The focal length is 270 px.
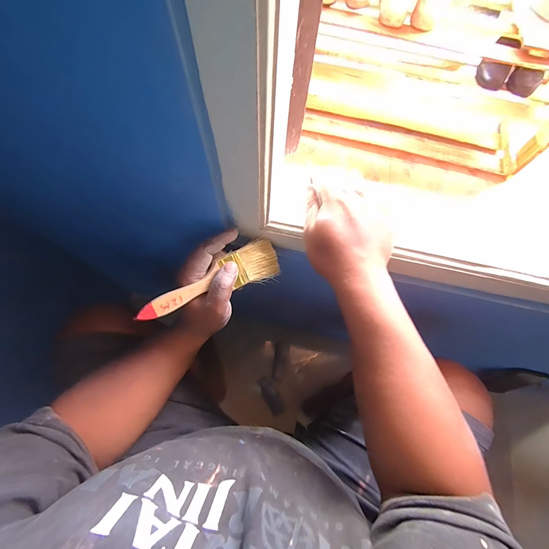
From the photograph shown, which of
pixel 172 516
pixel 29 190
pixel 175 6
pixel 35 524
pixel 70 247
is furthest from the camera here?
pixel 70 247

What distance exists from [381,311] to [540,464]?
92.9 centimetres

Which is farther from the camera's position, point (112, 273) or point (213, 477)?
point (112, 273)

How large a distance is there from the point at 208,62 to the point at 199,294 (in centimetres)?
22.2

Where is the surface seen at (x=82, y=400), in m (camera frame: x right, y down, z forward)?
(-0.220, 0.144, 0.310)

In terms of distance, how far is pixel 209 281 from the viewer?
31.2cm

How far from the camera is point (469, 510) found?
0.201 meters

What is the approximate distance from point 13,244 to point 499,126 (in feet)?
5.048

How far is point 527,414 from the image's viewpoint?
78.3 cm

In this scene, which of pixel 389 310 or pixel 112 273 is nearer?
pixel 389 310

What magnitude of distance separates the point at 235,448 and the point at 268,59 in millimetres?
364

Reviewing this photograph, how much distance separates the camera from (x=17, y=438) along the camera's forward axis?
268mm

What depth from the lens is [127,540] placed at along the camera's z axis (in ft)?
0.627

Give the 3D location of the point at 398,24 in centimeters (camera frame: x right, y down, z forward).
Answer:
(36.0, -73.0, 78.9)

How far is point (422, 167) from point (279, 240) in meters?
1.053

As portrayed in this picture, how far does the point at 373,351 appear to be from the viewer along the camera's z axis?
0.259 m

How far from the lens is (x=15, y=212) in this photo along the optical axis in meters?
0.372

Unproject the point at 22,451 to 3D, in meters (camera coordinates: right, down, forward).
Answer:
(-0.237, 0.166, 0.255)

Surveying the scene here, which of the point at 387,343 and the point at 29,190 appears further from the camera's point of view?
the point at 29,190

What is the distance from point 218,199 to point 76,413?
0.285 meters

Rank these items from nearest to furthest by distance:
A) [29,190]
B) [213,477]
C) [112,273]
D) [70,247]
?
[213,477] < [29,190] < [70,247] < [112,273]

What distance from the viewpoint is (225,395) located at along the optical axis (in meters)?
0.753

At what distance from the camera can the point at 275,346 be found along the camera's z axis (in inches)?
31.97
